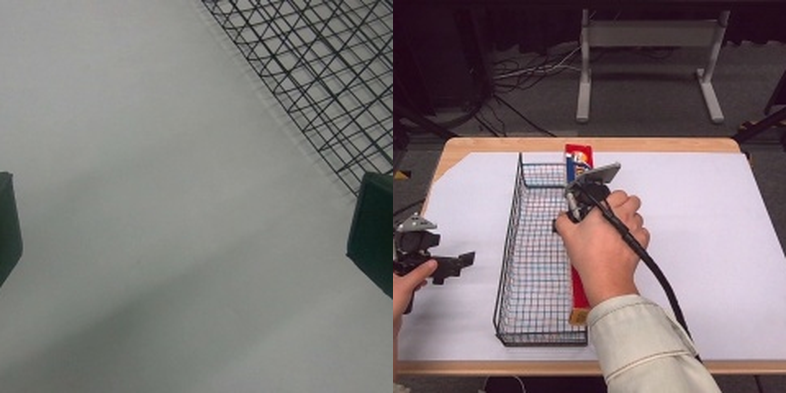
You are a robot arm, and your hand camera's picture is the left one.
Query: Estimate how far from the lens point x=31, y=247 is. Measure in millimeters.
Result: 141 mm
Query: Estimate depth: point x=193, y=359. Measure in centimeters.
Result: 13.8 cm
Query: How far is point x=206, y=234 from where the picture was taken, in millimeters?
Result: 162 mm
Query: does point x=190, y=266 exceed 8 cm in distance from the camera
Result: yes
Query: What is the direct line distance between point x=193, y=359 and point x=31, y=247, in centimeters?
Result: 7.9 cm
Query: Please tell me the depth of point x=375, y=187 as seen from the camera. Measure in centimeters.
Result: 8.1 cm
